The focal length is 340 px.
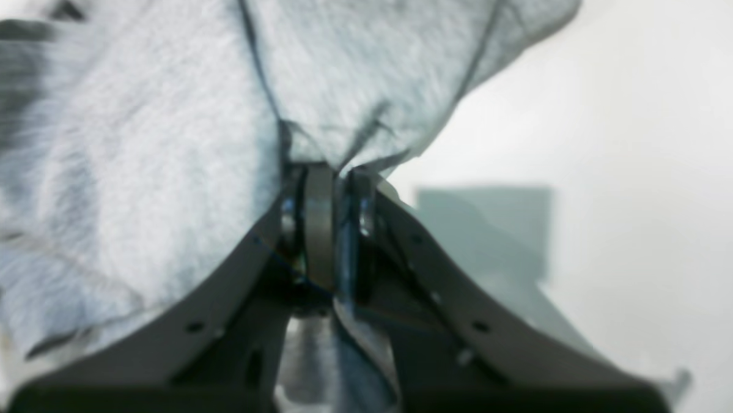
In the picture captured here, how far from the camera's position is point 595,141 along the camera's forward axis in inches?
3.76

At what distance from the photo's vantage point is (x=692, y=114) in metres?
0.088

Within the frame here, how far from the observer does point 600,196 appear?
0.323ft

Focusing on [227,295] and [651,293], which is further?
[651,293]

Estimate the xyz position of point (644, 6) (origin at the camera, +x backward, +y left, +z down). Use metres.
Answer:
(-0.086, -0.071, -0.051)

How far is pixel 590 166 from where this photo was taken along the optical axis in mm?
97

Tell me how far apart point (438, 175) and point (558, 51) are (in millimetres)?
48

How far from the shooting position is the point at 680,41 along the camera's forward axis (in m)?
0.085

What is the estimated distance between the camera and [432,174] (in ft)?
0.366

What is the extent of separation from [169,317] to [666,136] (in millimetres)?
126

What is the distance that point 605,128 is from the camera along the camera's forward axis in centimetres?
9.4

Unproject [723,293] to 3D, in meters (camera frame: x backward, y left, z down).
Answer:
(-0.095, -0.101, 0.025)

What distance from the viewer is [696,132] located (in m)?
0.088

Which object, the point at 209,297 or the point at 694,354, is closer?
the point at 209,297

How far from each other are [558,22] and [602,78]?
0.019 metres

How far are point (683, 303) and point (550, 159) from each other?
0.188 feet

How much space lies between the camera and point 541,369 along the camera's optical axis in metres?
0.049

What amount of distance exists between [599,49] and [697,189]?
0.046 m

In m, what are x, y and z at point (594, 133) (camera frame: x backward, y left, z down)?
(-0.095, -0.064, -0.021)

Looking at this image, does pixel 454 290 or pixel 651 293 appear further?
pixel 651 293

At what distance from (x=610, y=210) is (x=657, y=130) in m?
0.024
